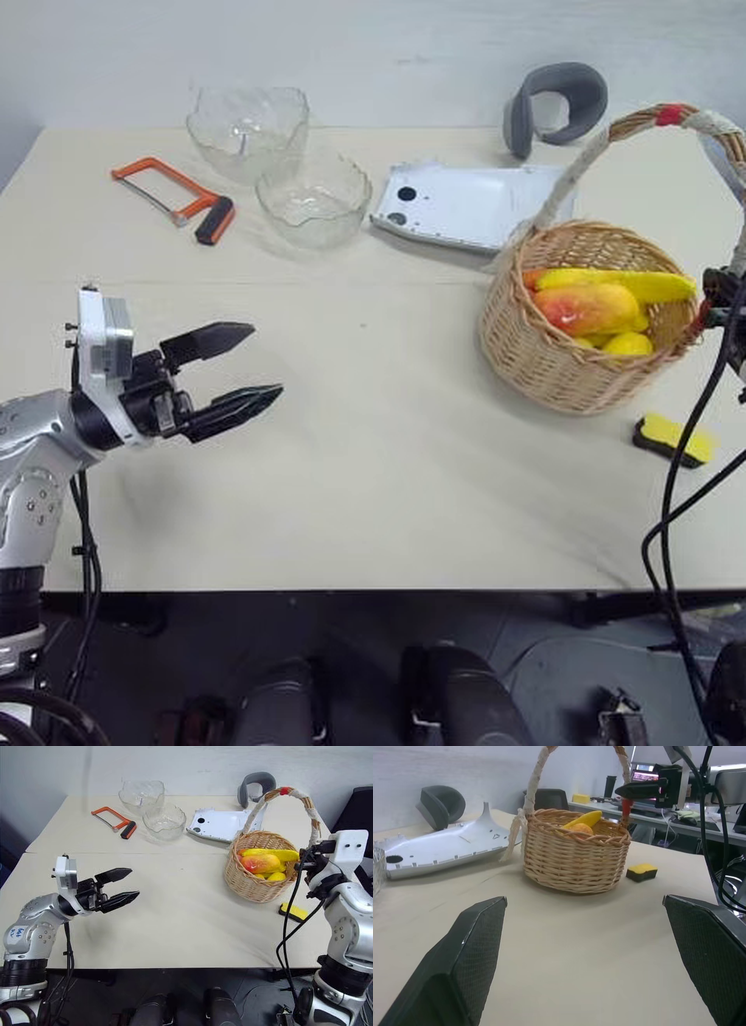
### I want to know how far the basket seen at (574, 857) is from the camera. (Unit: meters)
0.361

### how far apart the basket seen at (574, 857) and point (478, 759)
(Unit: meters)
0.668

### Depth reading at point (422, 867), in meters?
0.388

### Work out how much farther point (478, 759) lies from the camera than point (489, 910) does. (Unit: meters)
0.713

### Tell me the distance from the viewpoint to point (710, 788). (Unit: meters)
0.335

### Which is closer: point (662, 771), point (589, 814)?
point (662, 771)

### Point (662, 771) is how far from point (406, 826), in meters?
0.694

